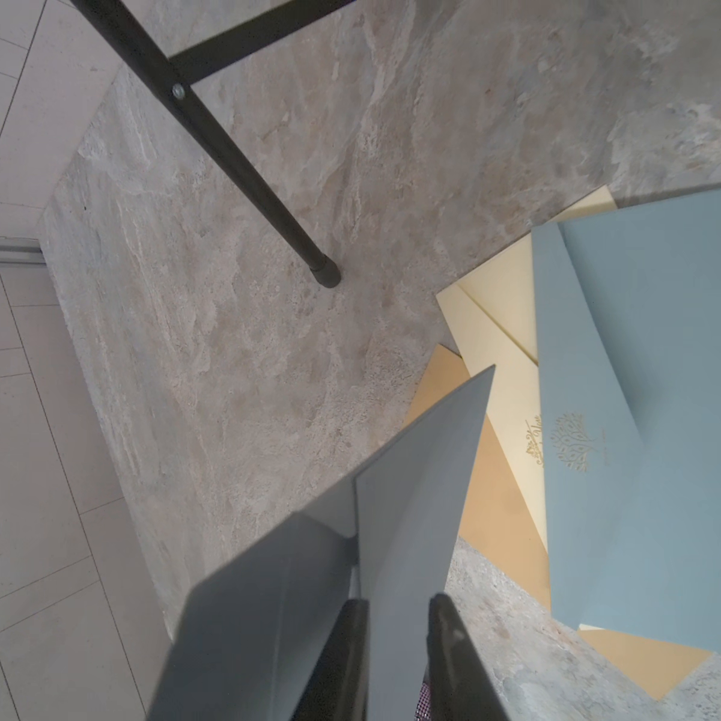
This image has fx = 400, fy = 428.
In the tool frame, the long grey paper envelope at (684,266) is offset from the fingertips by 5.6 inches to the right, 1.8 inches up and 5.6 inches forward.
